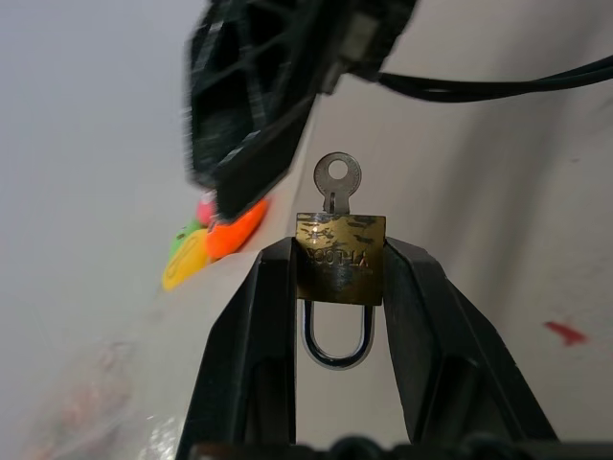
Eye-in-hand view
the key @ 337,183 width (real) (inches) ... 0.5
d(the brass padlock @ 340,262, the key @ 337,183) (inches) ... 0.8
